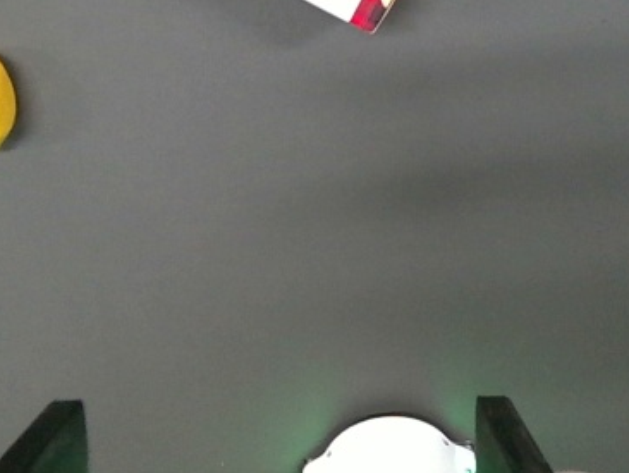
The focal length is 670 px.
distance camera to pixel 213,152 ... 555 mm
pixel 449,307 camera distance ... 620 mm
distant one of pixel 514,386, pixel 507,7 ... Pixel 514,386
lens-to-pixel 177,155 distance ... 556 mm
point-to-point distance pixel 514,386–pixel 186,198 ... 363 mm
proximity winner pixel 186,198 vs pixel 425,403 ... Pixel 186,198
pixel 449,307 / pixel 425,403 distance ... 112 mm
